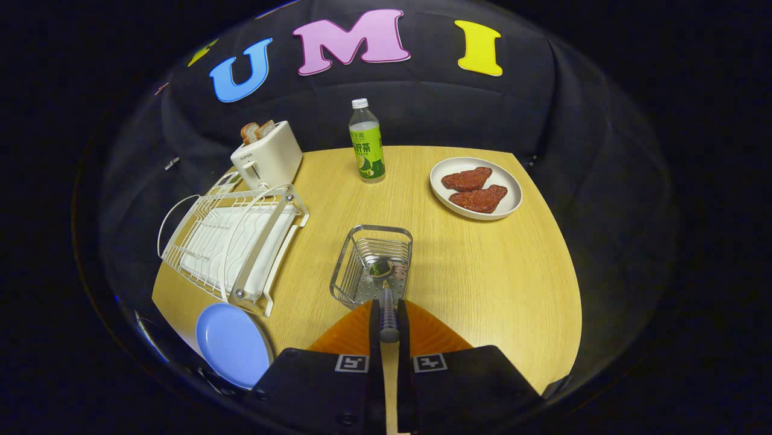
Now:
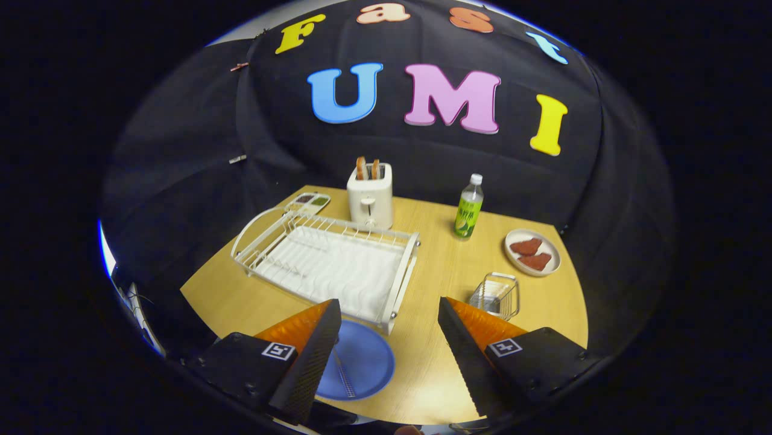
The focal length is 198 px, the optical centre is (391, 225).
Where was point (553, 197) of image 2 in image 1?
[508, 123]
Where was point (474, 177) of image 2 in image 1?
[355, 102]
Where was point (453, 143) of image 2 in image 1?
[360, 81]
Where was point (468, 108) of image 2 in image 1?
[367, 43]
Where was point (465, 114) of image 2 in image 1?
[365, 49]
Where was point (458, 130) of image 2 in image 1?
[363, 68]
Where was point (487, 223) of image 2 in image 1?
[413, 159]
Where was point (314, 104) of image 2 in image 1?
[217, 92]
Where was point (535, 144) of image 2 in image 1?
[465, 65]
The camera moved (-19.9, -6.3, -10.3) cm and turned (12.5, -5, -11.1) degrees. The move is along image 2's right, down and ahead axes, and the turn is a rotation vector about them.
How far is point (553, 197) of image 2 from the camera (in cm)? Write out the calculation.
Same point in image 1: (508, 123)
Lens distortion: too large to triangulate
Depth by eye ~ 66.0 cm
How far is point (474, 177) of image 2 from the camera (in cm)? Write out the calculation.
Same point in image 1: (355, 102)
Lens distortion: too large to triangulate
Depth by eye ~ 45.4 cm
